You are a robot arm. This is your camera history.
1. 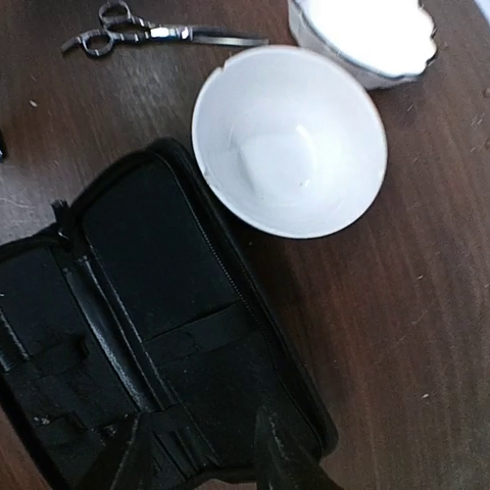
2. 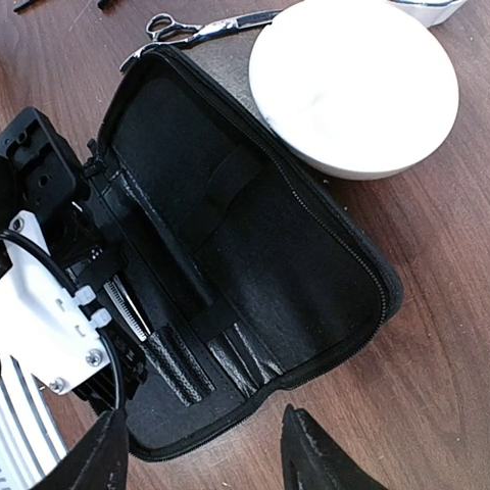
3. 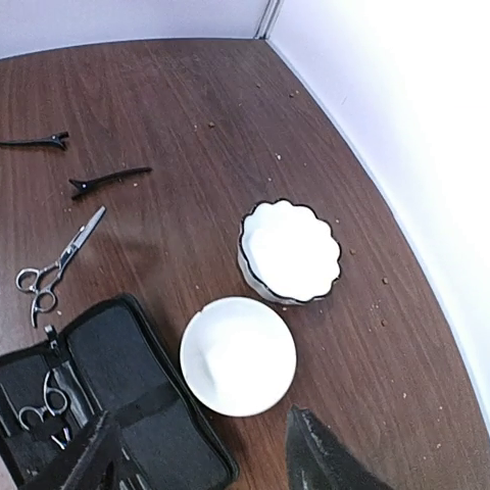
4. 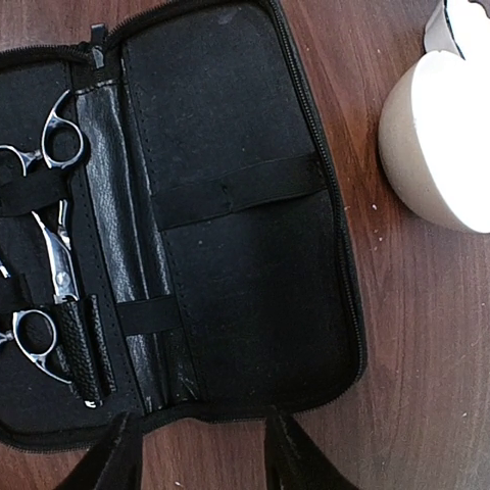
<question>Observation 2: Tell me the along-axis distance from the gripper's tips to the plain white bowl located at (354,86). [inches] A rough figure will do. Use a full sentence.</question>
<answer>For the fingertips to be even with the plain white bowl located at (354,86), the arm must advance 4 in.</answer>
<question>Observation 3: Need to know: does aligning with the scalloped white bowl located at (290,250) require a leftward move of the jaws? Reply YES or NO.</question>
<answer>NO</answer>
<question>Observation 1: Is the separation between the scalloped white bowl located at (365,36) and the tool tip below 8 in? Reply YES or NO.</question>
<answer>NO</answer>
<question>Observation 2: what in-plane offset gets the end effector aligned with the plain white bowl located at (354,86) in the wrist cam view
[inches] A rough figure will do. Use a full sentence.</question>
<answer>Centering the claw on the plain white bowl located at (354,86) means moving it 3 in to the right and 4 in up.</answer>
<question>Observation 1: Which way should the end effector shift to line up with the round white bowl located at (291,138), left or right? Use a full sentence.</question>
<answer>Relative to the gripper, the round white bowl located at (291,138) is on the right.</answer>
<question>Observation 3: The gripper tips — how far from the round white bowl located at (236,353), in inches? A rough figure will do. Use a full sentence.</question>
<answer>The straight-line distance between the gripper tips and the round white bowl located at (236,353) is 9 in.</answer>
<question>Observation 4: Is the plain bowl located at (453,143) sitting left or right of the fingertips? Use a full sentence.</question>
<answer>Horizontally, the plain bowl located at (453,143) is offset from the gripper to the right.</answer>
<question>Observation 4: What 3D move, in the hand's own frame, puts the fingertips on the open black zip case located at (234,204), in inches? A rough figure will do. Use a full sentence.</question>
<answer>The move that takes the tool tip to the open black zip case located at (234,204), in its own frame, is 1 in to the right, 2 in up and 4 in forward.</answer>
